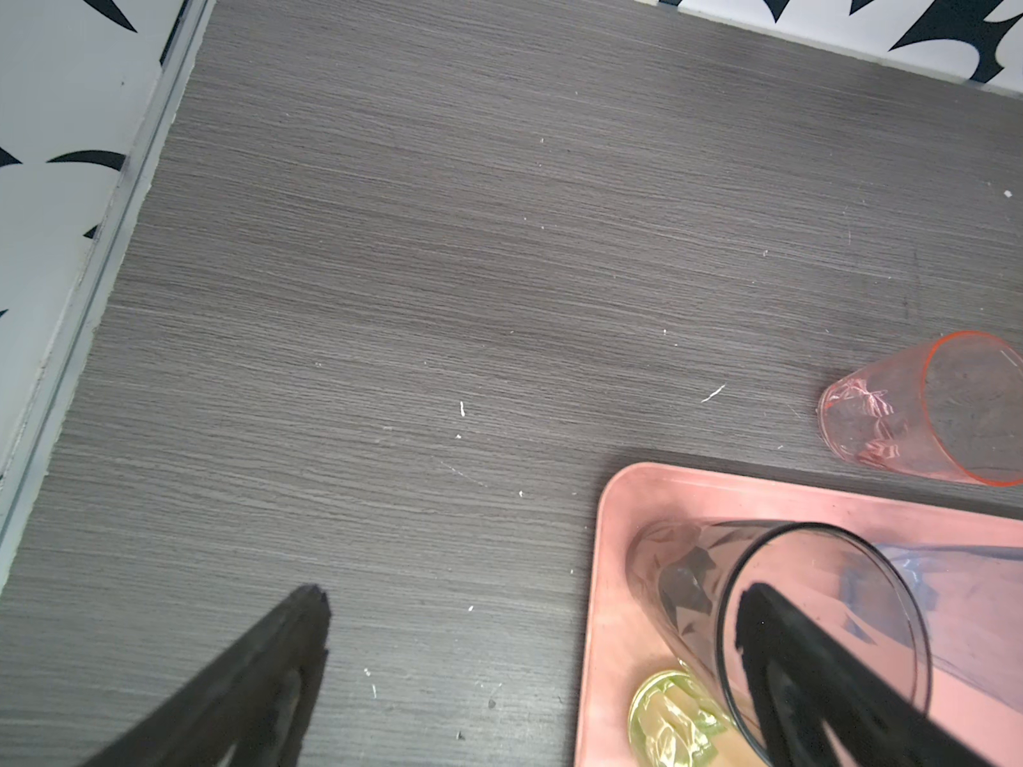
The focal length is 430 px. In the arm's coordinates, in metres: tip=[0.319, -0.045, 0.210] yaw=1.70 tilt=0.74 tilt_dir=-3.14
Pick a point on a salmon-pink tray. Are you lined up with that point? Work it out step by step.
Salmon-pink tray: pixel (652, 491)
Going straight down, the gripper lands at: (492, 533)
Error right in the picture ≈ 0.111 m
Error up in the picture ≈ 0.024 m
Picture right, in the arm's axes = (cos(yaw), sin(yaw)) = (cos(1.70), sin(1.70)) = (-0.129, 0.992)
Picture up, in the arm's axes = (-sin(yaw), cos(yaw)) = (-0.992, -0.129)
Move = error right × picture right + error up × picture up = 0.111 × (-0.129, 0.992) + 0.024 × (-0.992, -0.129) = (-0.038, 0.107) m
New position = tip + move = (0.319, -0.045) + (-0.038, 0.107) = (0.281, 0.062) m
Length of the move = √((-0.038)² + 0.107²) = 0.114 m
Lined up (within 0.02 m)? 0.114 ≥ 0.02, so no
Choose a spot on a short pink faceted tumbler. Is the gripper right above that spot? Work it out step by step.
Short pink faceted tumbler: pixel (895, 401)
Going straight down, the gripper lands at: (492, 533)
Error right in the picture ≈ 0.238 m
Error up in the picture ≈ 0.071 m
Picture right, in the arm's axes = (cos(yaw), sin(yaw)) = (cos(1.70), sin(1.70)) = (-0.129, 0.992)
Picture up, in the arm's axes = (-sin(yaw), cos(yaw)) = (-0.992, -0.129)
Move = error right × picture right + error up × picture up = 0.238 × (-0.129, 0.992) + 0.071 × (-0.992, -0.129) = (-0.101, 0.227) m
New position = tip + move = (0.319, -0.045) + (-0.101, 0.227) = (0.218, 0.182) m
Length of the move = √((-0.101)² + 0.227²) = 0.248 m
Lined up (within 0.02 m)? 0.248 ≥ 0.02, so no
